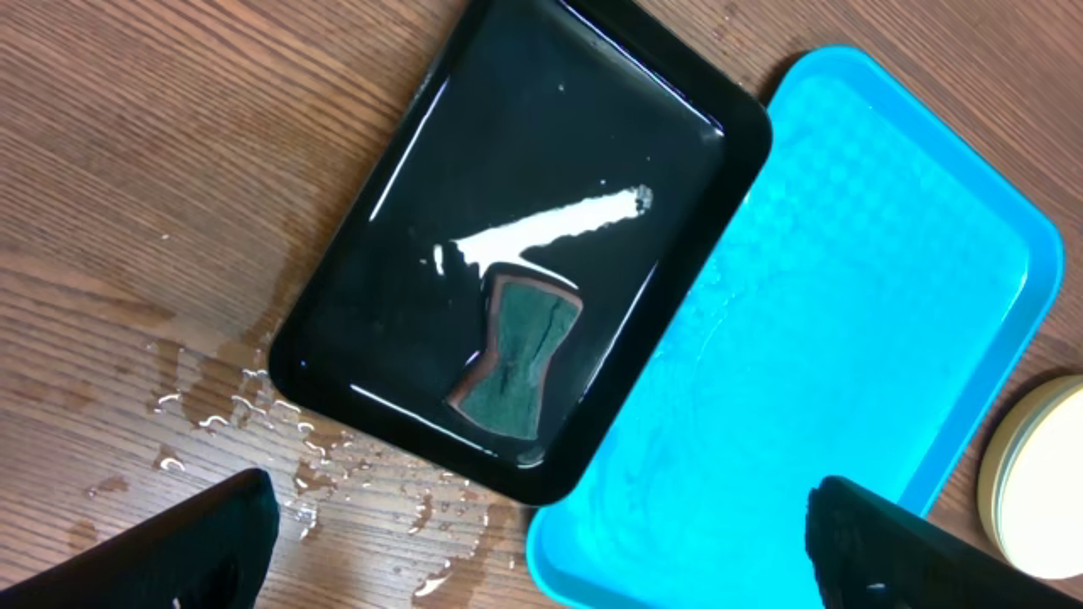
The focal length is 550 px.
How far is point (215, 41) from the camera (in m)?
0.276
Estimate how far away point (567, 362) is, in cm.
34.6
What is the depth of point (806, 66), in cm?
34.9
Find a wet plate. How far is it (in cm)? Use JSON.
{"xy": [863, 312], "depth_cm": 40.2}
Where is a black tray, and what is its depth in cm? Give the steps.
Pixel: (566, 170)
Opposite edges: (383, 155), (667, 321)
Apparent size = √((667 − 383)² + (321 − 155)²) = 329 px
True size ≈ 19.0 cm
Distance = focal length × true size / apparent size = 550 × 19.0 / 329 = 31.8 cm
